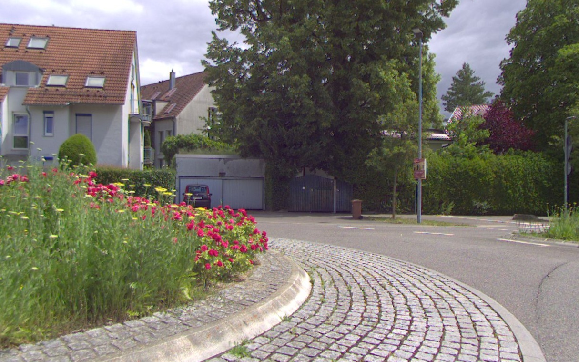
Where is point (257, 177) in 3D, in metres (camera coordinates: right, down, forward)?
(-2.15, -0.22, 31.44)

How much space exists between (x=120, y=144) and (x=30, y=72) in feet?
22.3

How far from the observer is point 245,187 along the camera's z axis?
103 feet

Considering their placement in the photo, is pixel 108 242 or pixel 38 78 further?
pixel 38 78

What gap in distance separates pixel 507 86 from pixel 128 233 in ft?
117

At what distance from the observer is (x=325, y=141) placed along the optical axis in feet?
93.7

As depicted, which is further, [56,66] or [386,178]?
[56,66]

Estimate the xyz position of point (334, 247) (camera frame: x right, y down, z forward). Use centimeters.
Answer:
(103, 149, 1094)

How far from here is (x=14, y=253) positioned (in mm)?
4204

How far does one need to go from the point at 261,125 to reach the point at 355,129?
19.8 feet

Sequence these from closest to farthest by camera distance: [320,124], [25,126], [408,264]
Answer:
1. [408,264]
2. [320,124]
3. [25,126]

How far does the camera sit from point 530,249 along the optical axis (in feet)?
37.3

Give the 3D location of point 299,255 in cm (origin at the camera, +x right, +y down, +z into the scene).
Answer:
(19, 142, 939)

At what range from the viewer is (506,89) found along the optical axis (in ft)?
114

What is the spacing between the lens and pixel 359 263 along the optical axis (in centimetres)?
881

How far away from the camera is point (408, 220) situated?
2082 cm

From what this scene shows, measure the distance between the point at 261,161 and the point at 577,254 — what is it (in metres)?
22.5

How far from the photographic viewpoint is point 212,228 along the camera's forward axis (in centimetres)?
611

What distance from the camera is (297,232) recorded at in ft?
48.2

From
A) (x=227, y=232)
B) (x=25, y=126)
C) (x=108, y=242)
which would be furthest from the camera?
(x=25, y=126)

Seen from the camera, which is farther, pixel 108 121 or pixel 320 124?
pixel 108 121

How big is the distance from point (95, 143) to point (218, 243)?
25687 millimetres

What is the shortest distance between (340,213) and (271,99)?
7113mm
